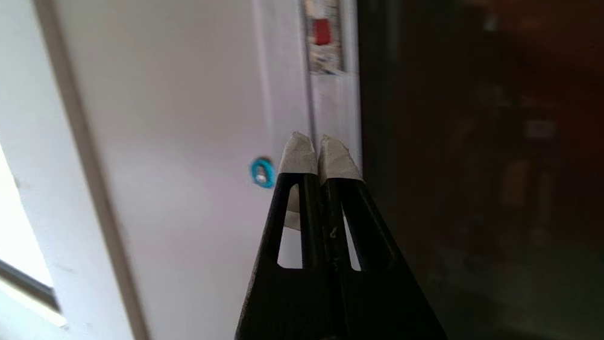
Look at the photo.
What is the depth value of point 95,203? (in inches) Somewhere near 34.0 inches.
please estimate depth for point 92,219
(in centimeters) Around 87.0 centimeters.
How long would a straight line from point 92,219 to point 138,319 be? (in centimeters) Roughly 29.8 centimeters in a straight line.
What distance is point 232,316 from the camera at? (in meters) Roughly 0.778 meters from the viewpoint.
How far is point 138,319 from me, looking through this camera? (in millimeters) Roughly 984 millimeters from the viewpoint.
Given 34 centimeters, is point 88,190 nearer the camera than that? no
